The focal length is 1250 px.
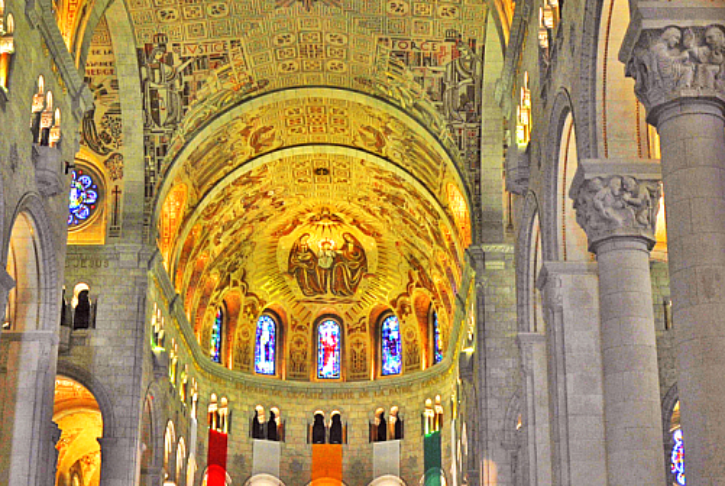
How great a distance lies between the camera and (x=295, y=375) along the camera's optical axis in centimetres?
5025

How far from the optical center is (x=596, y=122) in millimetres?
16709

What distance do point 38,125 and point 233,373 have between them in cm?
2550

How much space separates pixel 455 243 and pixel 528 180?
14.4 m

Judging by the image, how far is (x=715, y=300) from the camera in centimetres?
1155

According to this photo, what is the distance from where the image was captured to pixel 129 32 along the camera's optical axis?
32.0 metres

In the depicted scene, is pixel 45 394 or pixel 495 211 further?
pixel 495 211

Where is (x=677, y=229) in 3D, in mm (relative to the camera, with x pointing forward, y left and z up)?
(11928, -2928, 133)

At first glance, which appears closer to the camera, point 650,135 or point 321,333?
point 650,135

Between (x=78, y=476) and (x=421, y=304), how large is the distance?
14.6m

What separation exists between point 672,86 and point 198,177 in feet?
87.7

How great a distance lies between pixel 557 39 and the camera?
65.0 feet

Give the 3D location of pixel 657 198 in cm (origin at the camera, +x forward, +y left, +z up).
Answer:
(1623, -373, 57)

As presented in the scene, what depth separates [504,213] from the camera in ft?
104

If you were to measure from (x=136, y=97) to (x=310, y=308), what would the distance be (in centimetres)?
1903

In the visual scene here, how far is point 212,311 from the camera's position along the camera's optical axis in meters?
45.8

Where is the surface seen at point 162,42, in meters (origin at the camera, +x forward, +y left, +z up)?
(32.76, 5.29, 5.32)

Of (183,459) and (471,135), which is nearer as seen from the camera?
(471,135)

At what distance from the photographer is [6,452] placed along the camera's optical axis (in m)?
22.1

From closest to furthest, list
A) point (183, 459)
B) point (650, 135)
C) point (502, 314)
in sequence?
point (650, 135) < point (502, 314) < point (183, 459)

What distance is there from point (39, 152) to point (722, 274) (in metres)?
14.9

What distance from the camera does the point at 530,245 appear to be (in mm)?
23725

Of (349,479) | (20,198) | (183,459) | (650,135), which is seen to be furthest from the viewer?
(349,479)
